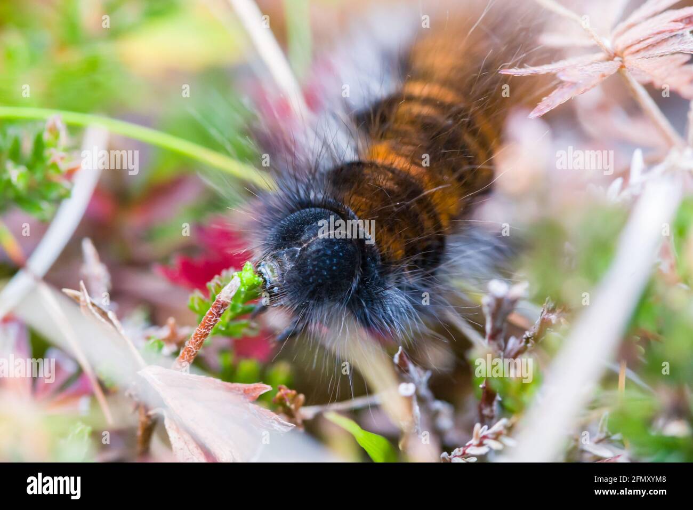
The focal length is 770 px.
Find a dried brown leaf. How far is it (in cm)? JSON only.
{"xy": [216, 413], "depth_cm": 3.5}
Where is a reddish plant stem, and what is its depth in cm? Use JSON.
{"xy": [207, 325], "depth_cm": 3.3}
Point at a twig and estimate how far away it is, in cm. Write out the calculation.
Position in the image: (598, 327)
Endpoints: (529, 461), (673, 180)
Size in pixels = √((673 - 529)² + (461 - 180)²) = 316 px
Real size ≈ 1.5 cm
Distance = focal length × real size / size in pixels = 770 × 1.5 / 316 = 3.7 cm
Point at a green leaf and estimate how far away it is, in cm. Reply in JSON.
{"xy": [366, 439], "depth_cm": 3.7}
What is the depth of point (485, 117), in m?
0.037
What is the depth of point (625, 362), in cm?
3.7
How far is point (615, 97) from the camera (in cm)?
4.4
